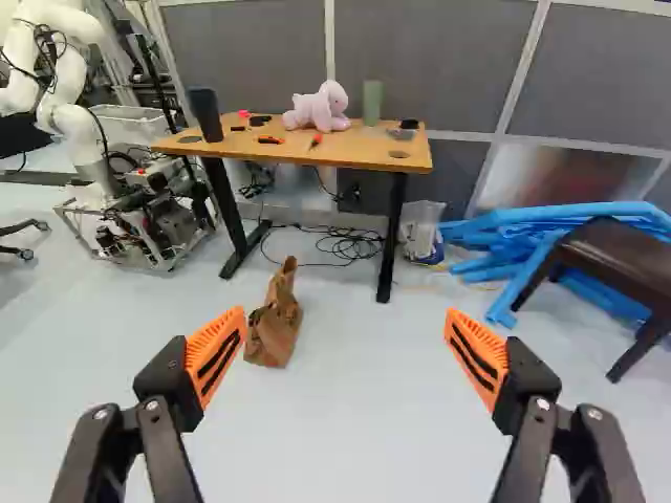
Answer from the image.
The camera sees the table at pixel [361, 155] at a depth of 88.0 cm.
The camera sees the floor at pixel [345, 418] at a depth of 88.3 cm.
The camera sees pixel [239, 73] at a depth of 127.9 cm.
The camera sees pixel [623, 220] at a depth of 115.3 cm.
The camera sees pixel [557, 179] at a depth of 138.0 cm.
